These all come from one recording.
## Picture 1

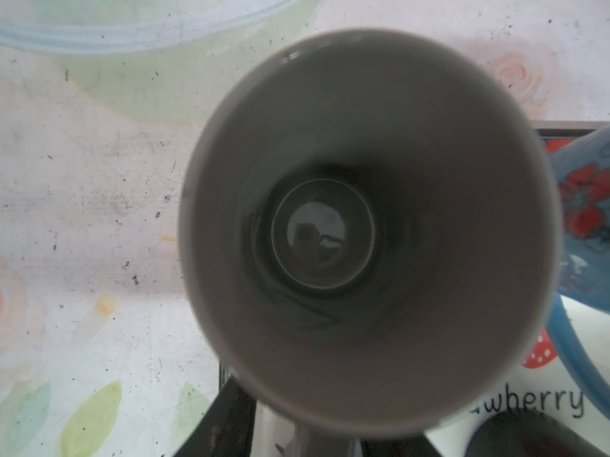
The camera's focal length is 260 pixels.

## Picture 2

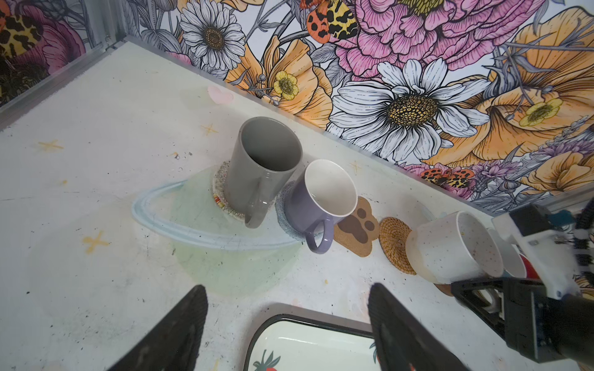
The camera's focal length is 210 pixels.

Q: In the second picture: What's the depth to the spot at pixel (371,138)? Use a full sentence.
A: The picture puts the spot at pixel (371,138) at a depth of 0.550 m.
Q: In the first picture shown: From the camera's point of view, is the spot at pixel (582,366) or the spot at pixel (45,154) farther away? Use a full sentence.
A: Between the spot at pixel (45,154) and the spot at pixel (582,366), the one lying at greater depth is the spot at pixel (45,154).
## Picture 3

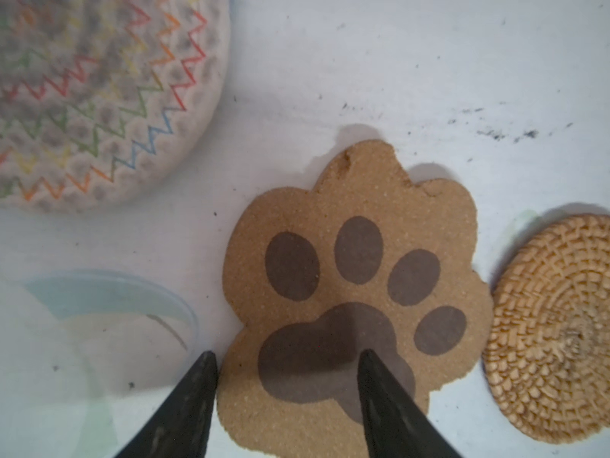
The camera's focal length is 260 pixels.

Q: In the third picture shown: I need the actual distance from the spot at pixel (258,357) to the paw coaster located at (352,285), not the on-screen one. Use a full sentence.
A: distance from the spot at pixel (258,357) to the paw coaster located at (352,285) is roughly 0.043 m
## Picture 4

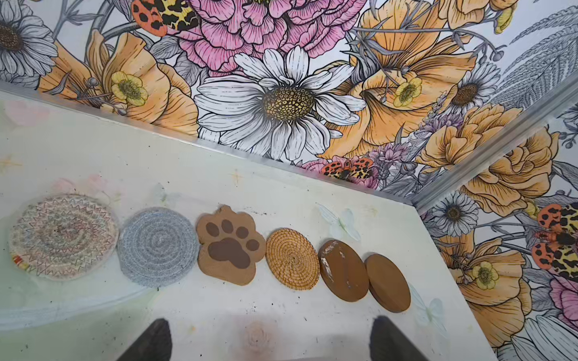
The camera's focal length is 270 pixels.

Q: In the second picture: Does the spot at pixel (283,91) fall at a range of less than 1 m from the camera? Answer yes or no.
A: yes
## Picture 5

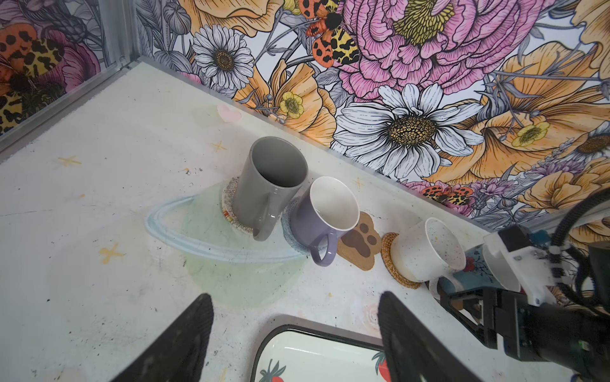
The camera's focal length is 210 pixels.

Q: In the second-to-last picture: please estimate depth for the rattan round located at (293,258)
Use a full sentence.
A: Along the camera's viewing axis, the rattan round located at (293,258) is 0.474 m out.
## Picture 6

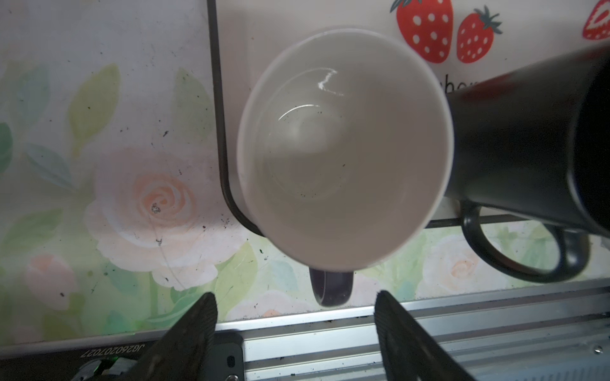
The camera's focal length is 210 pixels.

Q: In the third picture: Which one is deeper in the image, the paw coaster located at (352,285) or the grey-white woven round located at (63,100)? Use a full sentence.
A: Given the grey-white woven round located at (63,100) and the paw coaster located at (352,285), the farther one from the lens is the paw coaster.
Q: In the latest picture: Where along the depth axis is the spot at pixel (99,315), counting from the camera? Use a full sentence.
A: The picture puts the spot at pixel (99,315) at a depth of 0.171 m.
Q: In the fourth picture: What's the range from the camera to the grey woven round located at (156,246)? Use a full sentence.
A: From the lens, the grey woven round located at (156,246) is about 0.361 m away.
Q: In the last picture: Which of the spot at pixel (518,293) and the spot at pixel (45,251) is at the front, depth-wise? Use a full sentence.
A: Of the two, the spot at pixel (518,293) and the spot at pixel (45,251), the one nearest the camera is the spot at pixel (45,251).
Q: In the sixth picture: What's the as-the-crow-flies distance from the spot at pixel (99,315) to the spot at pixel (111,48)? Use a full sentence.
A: The distance from the spot at pixel (99,315) to the spot at pixel (111,48) is 0.189 m.
